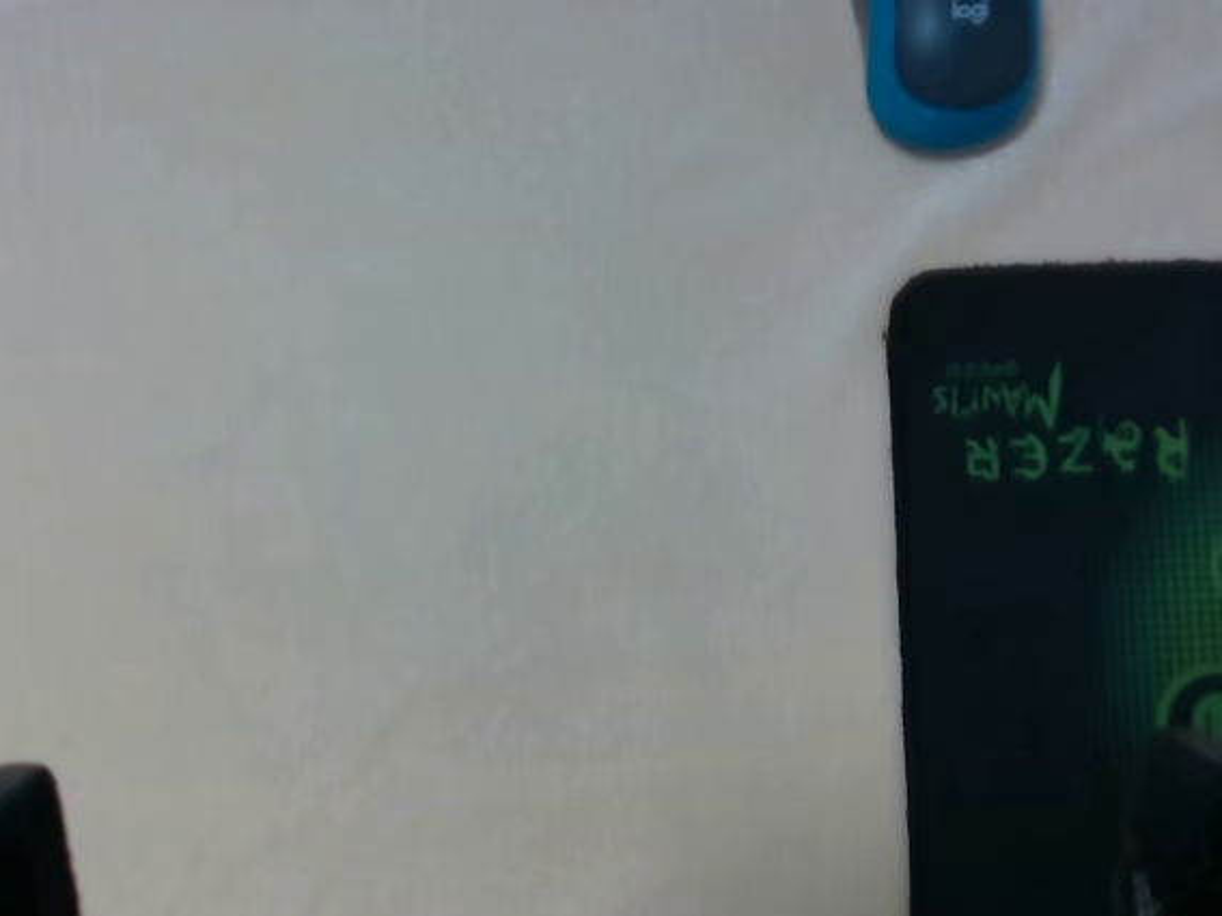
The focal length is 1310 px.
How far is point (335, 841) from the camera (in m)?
0.419
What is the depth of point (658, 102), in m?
0.435
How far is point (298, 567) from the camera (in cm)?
42.4
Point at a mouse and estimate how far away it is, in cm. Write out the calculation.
Pixel: (951, 63)
Opposite edges: (867, 76), (1039, 76)
Apparent span = 1039 − 867 = 172 px
Actual span ≈ 5.3 cm
Depth = focal length × actual span / apparent span = 1310 × 5.3 / 172 = 40.4 cm
